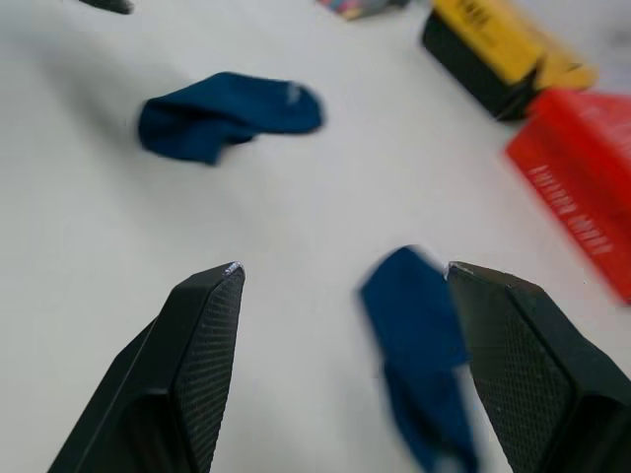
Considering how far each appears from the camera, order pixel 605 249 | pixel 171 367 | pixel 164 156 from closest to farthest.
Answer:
pixel 171 367
pixel 164 156
pixel 605 249

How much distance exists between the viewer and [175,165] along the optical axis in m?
0.292

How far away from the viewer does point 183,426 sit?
0.061 metres

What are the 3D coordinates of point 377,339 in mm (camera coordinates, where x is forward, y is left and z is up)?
(245, -39, -67)

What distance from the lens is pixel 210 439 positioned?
0.074m

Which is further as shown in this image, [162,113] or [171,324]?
[162,113]

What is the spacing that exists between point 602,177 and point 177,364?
0.474 metres

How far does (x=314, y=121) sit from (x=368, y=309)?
0.210m

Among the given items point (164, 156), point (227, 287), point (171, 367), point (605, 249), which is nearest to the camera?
point (171, 367)

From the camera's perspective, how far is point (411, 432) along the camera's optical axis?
210mm

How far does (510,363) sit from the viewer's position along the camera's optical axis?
0.237 ft

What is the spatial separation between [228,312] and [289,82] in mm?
359

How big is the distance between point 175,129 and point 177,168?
0.035m

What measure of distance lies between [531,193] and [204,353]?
1.664 feet

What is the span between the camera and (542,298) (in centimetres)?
7.3

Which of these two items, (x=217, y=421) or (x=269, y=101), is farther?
(x=269, y=101)

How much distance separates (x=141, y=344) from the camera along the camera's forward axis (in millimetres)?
65

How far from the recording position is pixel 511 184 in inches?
18.81

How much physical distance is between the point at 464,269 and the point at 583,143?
1.372 feet

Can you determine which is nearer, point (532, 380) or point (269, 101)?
point (532, 380)

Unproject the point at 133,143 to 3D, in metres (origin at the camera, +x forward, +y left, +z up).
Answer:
(0.291, 0.139, 0.069)

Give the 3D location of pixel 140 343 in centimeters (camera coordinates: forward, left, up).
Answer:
(6.5, 3.0, -1.9)

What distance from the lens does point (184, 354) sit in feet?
0.206
